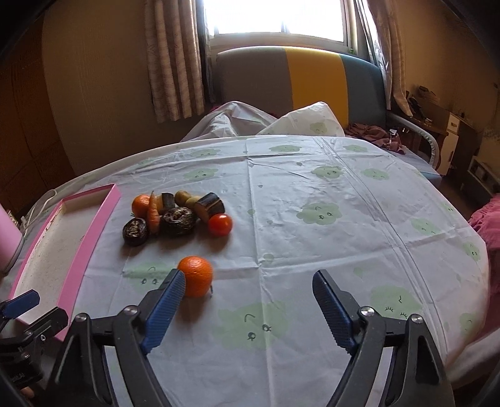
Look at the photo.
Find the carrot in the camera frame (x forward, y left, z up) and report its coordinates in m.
(0.234, 0.126, 0.004)
